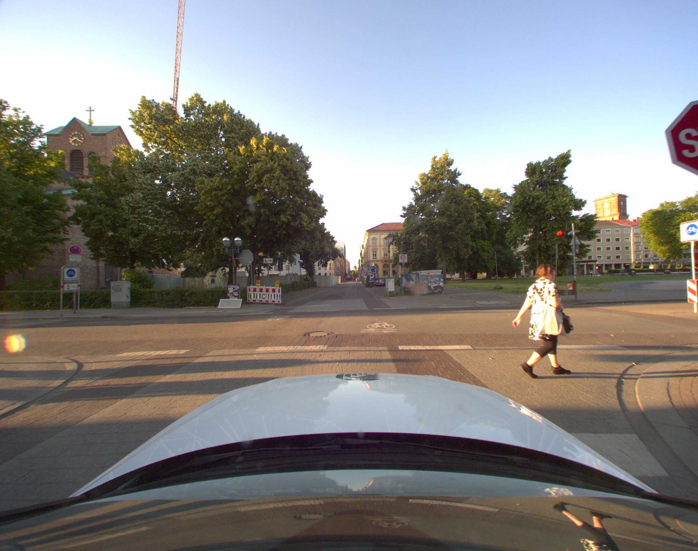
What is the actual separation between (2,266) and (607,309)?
3065cm

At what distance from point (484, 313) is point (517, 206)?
14381mm

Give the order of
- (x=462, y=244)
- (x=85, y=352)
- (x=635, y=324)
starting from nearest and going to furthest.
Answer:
(x=85, y=352) < (x=635, y=324) < (x=462, y=244)

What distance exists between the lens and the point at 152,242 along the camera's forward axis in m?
18.0

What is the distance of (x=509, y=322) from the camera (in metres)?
4.28

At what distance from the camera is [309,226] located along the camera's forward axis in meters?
16.6

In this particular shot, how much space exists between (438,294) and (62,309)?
19.7 metres

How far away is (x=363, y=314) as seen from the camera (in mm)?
9240

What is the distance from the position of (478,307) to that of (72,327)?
1493 cm

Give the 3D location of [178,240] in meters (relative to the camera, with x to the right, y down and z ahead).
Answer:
(-11.33, -2.15, 16.85)

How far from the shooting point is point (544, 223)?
59.3 feet

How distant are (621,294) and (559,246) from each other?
4400mm

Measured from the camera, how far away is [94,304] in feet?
46.1

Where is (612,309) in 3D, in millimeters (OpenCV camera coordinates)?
(9426, 1270, 9523)

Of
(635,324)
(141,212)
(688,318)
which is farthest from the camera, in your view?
(141,212)

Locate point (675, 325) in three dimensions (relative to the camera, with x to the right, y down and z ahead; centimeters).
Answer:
(831, 132, 675)

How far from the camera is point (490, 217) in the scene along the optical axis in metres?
37.1

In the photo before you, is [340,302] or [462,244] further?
[462,244]

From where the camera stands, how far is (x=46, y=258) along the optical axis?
18.0m

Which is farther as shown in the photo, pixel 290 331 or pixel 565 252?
pixel 565 252

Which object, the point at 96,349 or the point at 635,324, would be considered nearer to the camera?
the point at 96,349

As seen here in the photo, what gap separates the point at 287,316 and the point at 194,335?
3.21 metres

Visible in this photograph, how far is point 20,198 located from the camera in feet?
53.2
